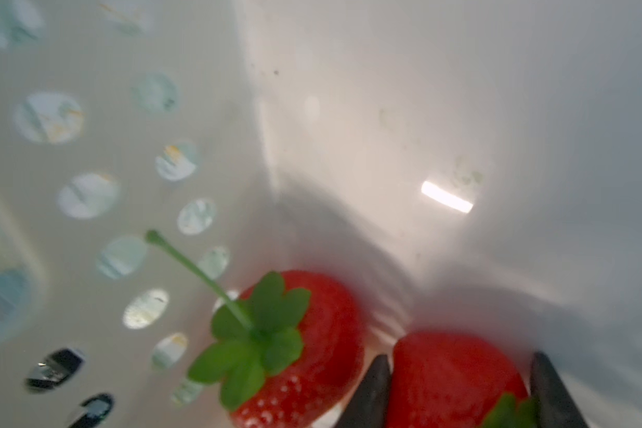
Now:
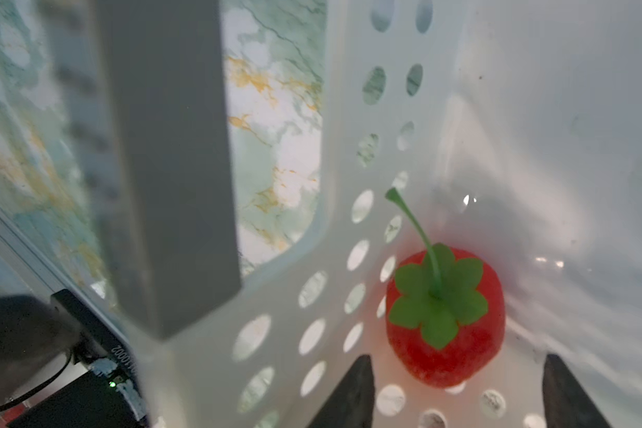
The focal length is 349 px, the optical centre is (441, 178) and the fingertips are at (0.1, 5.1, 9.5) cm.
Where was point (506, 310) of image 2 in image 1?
[376, 328]
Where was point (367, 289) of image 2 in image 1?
[191, 336]
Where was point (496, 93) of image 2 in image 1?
[296, 91]
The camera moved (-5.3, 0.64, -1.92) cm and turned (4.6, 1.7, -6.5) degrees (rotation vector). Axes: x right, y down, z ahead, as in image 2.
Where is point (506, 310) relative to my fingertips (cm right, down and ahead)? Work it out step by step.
Same point in image 1: (376, 328)
Lens distortion: small
Without the rotation = (376, 328) rotated by (-4.6, -1.7, 6.5) degrees = (344, 354)
Shift in x = 344 - 506 = -162 px
Pixels from centre = 344 - 441 = -97 px
Depth = (focal length × move right - pixels from centre × move ahead) / shift = (349 × (-5.3) - (-97) × (-1.92)) / (-162) = (-1849.7 - 186.24) / (-162) = -2035.94 / (-162) = 12.6 cm
Right of the camera ≈ 2.3 cm
Down from the camera ≈ 4.4 cm
From the fingertips = (right, down, depth) - fingertips = (2.3, 4.4, 12.6) - (0.1, 5.1, 9.5) = (2.2, -0.7, 3.1) cm
If I closed now, would that point be between the fingertips? no
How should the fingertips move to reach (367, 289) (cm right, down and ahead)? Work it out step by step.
Same point in image 1: (191, 336)
Lens distortion: small
Without the rotation = (191, 336) rotated by (-4.6, -1.7, 6.5) degrees = (146, 343)
Shift in x = 146 - 367 = -221 px
Pixels from centre = 146 - 441 = -295 px
Depth = (focal length × move right - pixels from centre × move ahead) / shift = (349 × (-5.3) - (-295) × (-1.92)) / (-221) = (-1849.7 - 566.4) / (-221) = -2416.1 / (-221) = 10.9 cm
Right of the camera ≈ -2.3 cm
Down from the camera ≈ 3.3 cm
From the fingertips = (right, down, depth) - fingertips = (-2.3, 3.3, 10.9) - (0.1, 5.1, 9.5) = (-2.4, -1.8, 1.4) cm
If I closed now, would that point be between the fingertips? no
